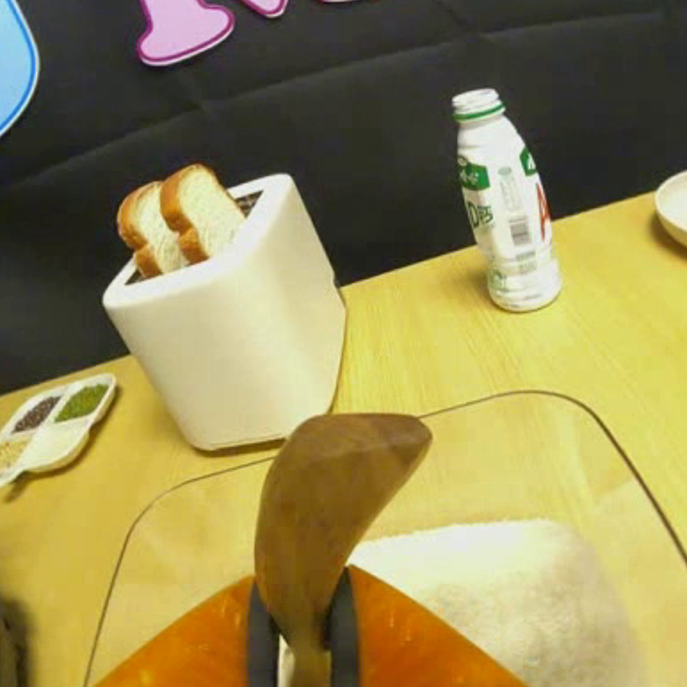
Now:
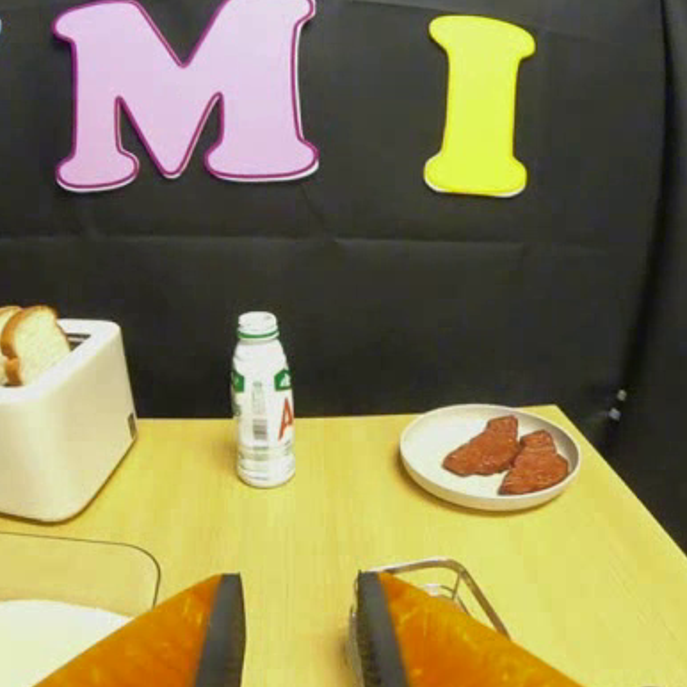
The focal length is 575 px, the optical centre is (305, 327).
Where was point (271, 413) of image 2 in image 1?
[528, 206]
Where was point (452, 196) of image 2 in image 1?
out of view
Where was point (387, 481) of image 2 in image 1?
[666, 263]
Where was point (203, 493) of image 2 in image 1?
[468, 339]
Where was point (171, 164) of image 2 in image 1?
[270, 2]
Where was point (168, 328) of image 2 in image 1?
[331, 183]
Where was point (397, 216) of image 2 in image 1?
[532, 2]
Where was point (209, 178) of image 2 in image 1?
[318, 6]
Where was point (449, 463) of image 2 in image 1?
out of view
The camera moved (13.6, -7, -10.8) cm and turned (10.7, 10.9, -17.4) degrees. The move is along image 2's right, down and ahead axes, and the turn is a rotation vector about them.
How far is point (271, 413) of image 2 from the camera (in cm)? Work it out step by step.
Match in image 1: (528, 206)
Lens distortion: too large to triangulate
Estimated depth ≈ 56.7 cm
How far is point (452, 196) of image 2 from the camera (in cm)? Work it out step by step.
Match in image 1: out of view, so can't triangulate
Estimated depth ≈ 79.4 cm
